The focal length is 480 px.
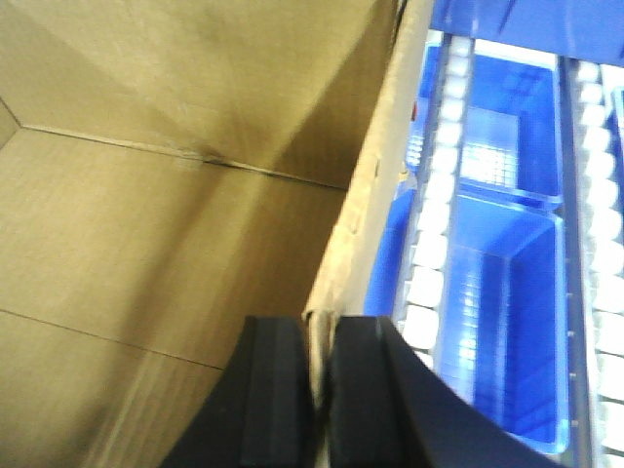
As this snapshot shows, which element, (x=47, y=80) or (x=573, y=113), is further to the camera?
(x=573, y=113)

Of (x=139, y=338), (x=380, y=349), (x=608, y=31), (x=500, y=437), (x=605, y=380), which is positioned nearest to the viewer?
(x=500, y=437)

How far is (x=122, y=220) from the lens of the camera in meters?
0.35

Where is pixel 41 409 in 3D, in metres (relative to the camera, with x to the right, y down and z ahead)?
(-0.160, 0.114, 0.287)

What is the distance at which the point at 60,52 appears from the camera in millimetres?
317

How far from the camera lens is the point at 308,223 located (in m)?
0.35

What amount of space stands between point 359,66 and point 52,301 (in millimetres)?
248

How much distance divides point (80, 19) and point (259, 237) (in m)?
0.17

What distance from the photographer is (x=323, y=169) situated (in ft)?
1.17

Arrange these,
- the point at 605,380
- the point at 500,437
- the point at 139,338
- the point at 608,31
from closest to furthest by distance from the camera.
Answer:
the point at 500,437
the point at 139,338
the point at 605,380
the point at 608,31

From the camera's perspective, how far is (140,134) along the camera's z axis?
0.37 m

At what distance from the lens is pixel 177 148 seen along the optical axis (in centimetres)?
36.7

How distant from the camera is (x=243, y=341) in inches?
4.04

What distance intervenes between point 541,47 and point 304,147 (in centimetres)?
39.0

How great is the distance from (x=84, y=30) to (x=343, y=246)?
0.836 feet

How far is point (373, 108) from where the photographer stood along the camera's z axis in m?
0.29

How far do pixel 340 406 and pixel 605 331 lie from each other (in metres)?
0.37

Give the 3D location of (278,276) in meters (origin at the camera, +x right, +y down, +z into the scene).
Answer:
(-0.022, 0.040, 0.328)

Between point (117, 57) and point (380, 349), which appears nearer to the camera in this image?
point (380, 349)

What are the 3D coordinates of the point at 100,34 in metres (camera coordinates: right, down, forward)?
(-0.127, -0.111, 0.293)

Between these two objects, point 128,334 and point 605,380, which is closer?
point 128,334

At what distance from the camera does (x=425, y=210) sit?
442 millimetres

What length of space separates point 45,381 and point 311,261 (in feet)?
0.60
